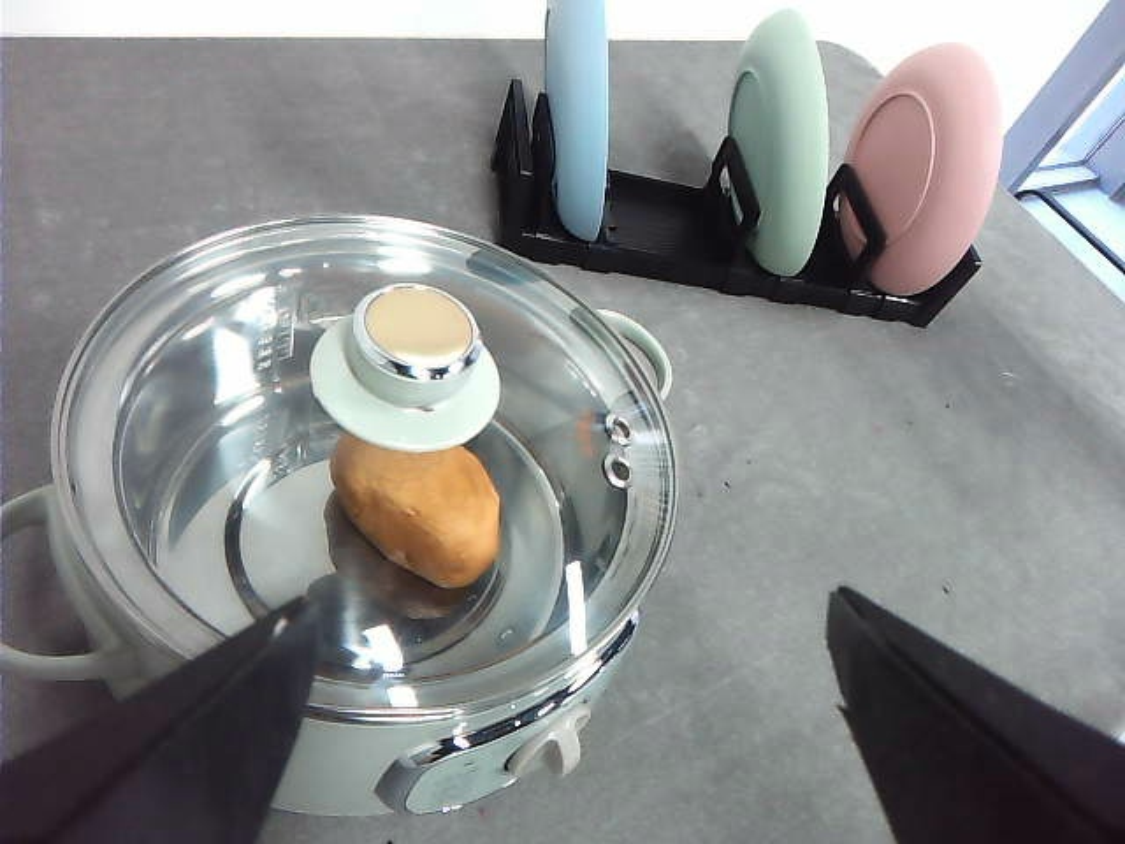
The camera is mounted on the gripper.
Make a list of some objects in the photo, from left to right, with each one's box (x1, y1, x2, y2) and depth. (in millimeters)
white electric cooking pot: [0, 216, 677, 814], 368 mm
black dish rack: [490, 79, 981, 327], 704 mm
blue plate: [545, 0, 608, 241], 497 mm
green plate: [728, 9, 830, 276], 575 mm
pink plate: [840, 44, 1002, 295], 613 mm

